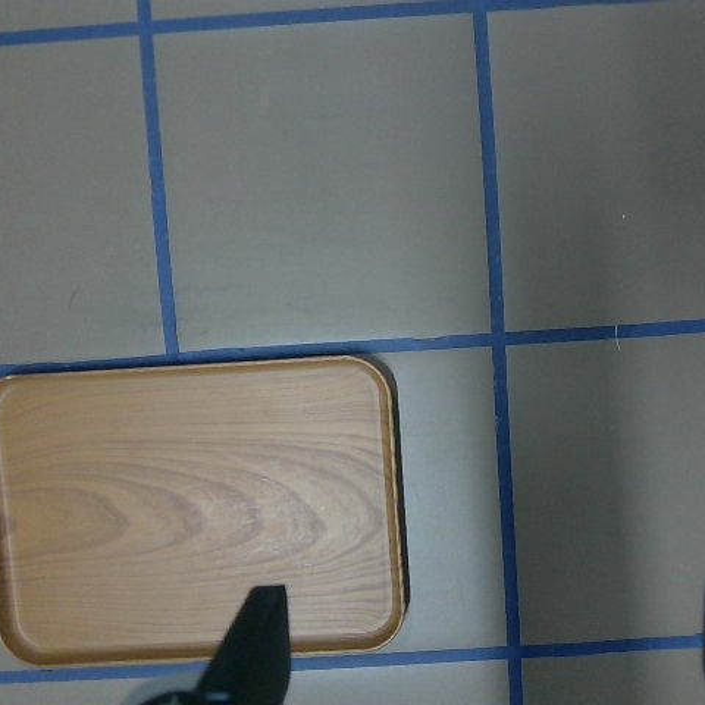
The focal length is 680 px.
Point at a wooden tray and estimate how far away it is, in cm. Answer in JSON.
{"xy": [152, 492], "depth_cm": 51.3}
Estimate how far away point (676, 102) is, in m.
0.492
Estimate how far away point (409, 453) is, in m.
0.511
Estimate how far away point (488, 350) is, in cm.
50.5
